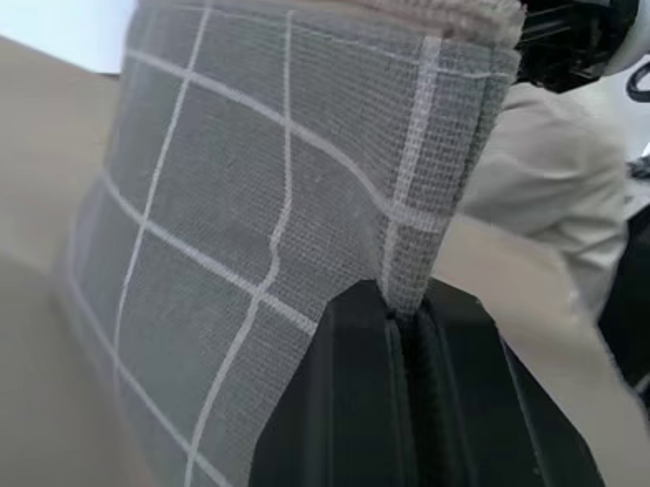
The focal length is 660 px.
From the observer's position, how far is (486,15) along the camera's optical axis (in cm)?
8.5

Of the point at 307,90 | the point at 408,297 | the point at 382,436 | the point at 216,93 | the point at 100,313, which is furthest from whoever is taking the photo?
the point at 100,313

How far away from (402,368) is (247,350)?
0.066m

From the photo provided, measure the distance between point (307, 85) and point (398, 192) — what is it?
0.045 meters

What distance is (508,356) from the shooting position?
0.074 m

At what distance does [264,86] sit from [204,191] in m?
0.032

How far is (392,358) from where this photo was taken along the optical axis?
7.3 cm

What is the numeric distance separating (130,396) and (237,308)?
0.060 metres

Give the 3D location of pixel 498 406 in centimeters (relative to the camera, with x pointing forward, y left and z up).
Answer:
(6.7, -1.8, -1.7)

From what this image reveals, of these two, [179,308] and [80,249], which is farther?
[80,249]

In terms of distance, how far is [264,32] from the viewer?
14.5 cm

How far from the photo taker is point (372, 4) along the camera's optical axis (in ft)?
0.342

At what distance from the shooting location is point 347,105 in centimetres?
11.1

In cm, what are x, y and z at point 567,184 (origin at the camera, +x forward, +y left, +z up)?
(84.3, -31.4, 7.6)

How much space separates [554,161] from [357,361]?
2.714ft

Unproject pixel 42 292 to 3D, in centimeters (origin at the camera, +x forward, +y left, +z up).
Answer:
(25.9, 11.2, -1.9)

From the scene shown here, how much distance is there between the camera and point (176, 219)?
0.559 feet

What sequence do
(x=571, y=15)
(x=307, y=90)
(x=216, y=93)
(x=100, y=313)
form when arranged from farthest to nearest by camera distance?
1. (x=571, y=15)
2. (x=100, y=313)
3. (x=216, y=93)
4. (x=307, y=90)

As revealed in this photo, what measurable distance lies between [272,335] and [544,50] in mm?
223

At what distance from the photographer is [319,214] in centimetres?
12.2

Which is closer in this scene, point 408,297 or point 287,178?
point 408,297

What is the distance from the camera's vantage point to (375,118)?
0.101 meters
